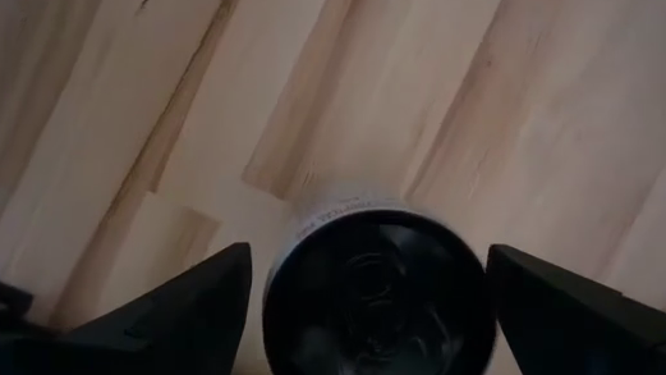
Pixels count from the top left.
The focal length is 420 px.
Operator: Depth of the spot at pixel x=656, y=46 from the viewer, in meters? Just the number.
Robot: 0.250
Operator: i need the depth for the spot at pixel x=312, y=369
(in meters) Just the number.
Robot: 0.110
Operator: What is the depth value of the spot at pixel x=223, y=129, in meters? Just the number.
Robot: 0.242
